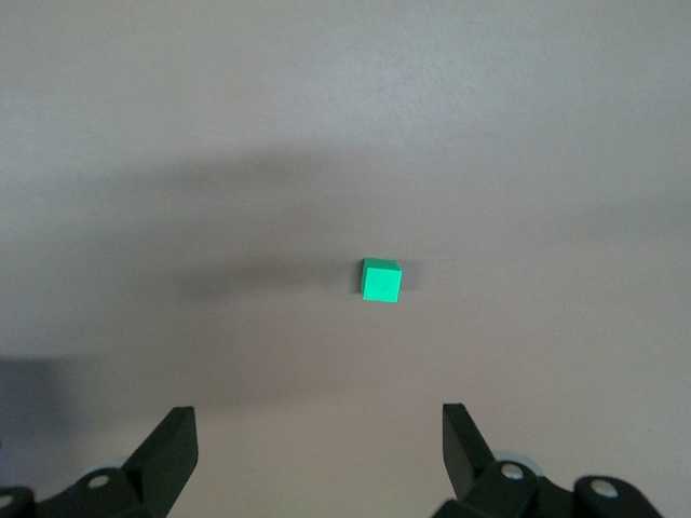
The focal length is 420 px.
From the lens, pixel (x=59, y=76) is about 38.5 centimetres away.
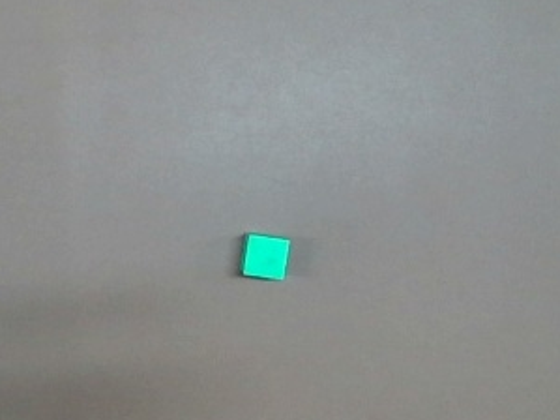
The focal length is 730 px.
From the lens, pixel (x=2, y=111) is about 62.0 centimetres away.
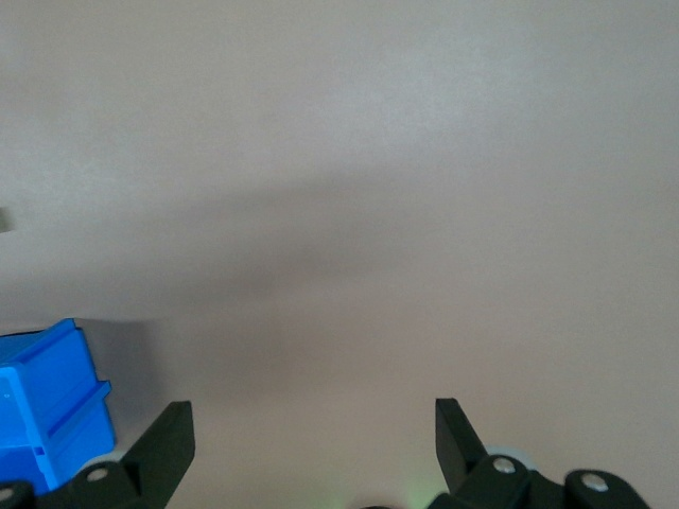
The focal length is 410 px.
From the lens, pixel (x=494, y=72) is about 52.5 centimetres away.
